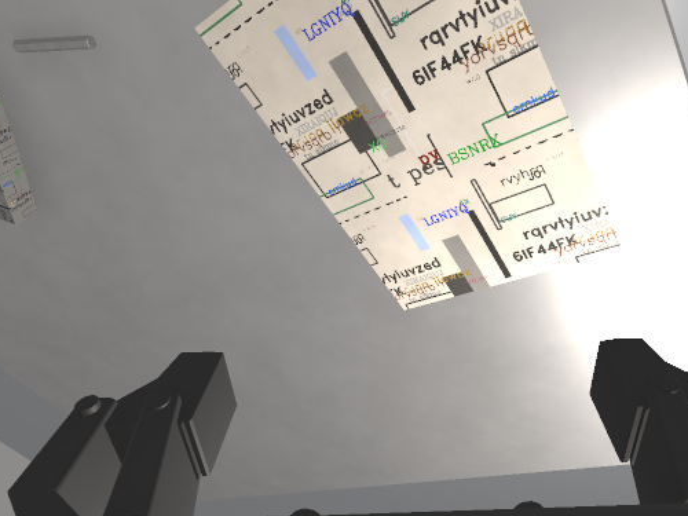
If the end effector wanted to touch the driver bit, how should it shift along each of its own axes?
270 mm to the left, then 47 mm up, then 321 mm forward
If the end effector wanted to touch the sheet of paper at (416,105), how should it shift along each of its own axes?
8 mm to the right, then 12 mm up, then 266 mm forward
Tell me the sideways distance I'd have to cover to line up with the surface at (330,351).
85 mm to the left
